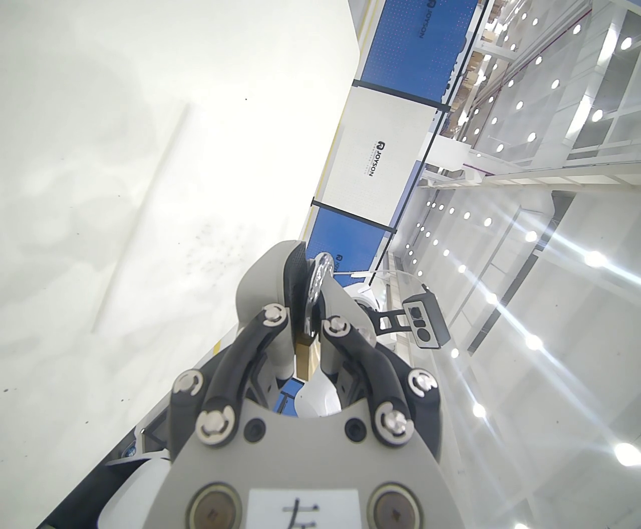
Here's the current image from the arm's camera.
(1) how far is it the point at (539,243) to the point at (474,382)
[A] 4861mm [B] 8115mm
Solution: [A]
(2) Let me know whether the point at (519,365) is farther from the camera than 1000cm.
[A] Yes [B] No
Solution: [B]
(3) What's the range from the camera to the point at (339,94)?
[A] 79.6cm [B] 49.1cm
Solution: [B]
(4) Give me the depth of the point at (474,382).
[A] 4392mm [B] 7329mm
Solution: [B]
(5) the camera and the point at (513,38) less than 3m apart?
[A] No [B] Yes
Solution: [A]
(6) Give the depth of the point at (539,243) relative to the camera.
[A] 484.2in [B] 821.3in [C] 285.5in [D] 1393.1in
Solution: [C]
